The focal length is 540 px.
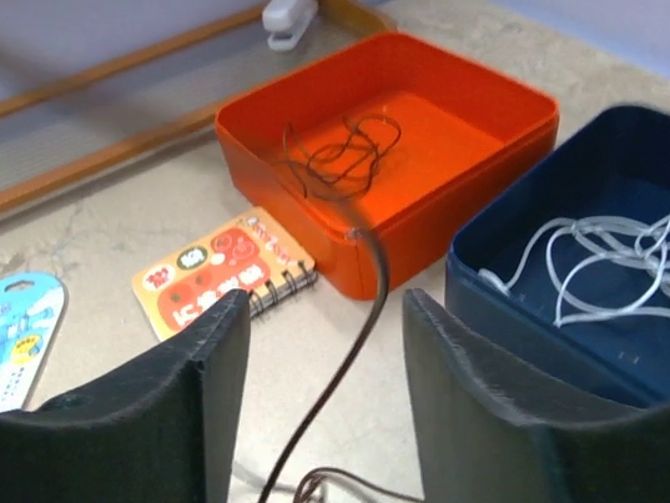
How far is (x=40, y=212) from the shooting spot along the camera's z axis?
44.2 centimetres

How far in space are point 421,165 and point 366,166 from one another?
0.042 m

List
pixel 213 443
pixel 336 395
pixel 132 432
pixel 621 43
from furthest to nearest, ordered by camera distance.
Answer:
pixel 621 43 → pixel 336 395 → pixel 213 443 → pixel 132 432

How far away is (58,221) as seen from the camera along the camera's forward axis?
43.2cm

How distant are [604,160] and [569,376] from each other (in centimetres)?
18.4

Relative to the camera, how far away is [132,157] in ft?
1.481

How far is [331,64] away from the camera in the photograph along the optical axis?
0.441 meters

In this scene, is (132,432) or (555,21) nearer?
(132,432)

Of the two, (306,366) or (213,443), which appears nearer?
(213,443)

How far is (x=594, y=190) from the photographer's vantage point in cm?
36.7

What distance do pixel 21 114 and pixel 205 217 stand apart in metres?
0.276

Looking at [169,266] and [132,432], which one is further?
[169,266]

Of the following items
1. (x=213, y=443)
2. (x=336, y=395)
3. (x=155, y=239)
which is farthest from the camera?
(x=155, y=239)

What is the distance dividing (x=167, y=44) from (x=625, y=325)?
1.703 feet

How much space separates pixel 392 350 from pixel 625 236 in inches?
6.53

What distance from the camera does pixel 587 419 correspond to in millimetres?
61

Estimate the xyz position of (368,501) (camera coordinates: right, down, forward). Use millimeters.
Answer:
(16, 117, 256)

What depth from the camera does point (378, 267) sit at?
317 mm

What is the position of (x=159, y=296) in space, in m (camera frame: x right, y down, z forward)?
(-0.113, 0.029, 0.348)

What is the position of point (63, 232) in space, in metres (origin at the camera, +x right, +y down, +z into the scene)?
(-0.213, -0.015, 0.421)

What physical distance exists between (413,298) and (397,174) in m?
0.288

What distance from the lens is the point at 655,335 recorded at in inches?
11.45

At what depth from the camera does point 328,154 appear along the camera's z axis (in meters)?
0.441
